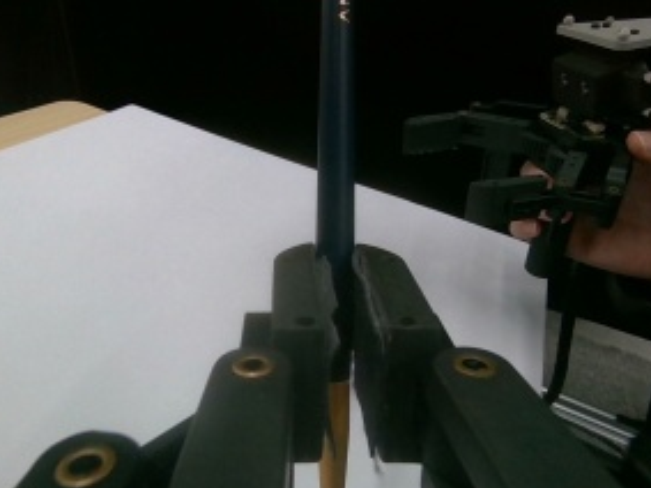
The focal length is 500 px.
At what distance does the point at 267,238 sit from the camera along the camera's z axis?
0.418m

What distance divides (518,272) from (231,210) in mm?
263

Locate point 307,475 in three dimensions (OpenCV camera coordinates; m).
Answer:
(-0.010, 0.116, 0.246)

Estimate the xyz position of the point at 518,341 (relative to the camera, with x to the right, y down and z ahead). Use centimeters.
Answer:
(14.1, 7.2, 37.5)

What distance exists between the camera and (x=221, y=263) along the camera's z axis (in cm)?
37.4

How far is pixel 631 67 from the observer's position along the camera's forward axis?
28.7 cm

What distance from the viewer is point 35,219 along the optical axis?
1.208 ft

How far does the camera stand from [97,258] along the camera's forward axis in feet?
1.138

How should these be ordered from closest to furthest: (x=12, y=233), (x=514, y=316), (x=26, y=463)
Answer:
(x=26, y=463)
(x=12, y=233)
(x=514, y=316)

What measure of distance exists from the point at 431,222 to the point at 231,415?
1.514 ft

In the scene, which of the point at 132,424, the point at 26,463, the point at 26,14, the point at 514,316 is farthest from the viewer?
the point at 26,14

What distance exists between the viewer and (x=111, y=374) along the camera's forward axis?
26.8 cm

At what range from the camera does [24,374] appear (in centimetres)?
25.5

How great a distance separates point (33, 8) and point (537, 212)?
1.388 metres

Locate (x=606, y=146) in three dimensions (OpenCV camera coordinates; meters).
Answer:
(0.155, -0.054, 0.289)

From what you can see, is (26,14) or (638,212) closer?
(638,212)

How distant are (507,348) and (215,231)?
24.2 cm

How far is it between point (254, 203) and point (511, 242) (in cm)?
25.6

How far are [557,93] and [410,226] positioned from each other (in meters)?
0.192

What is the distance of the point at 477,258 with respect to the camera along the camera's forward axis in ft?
1.520

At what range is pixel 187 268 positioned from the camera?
36.2cm

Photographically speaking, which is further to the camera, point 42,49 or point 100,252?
point 42,49

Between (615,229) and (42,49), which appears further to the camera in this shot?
(42,49)
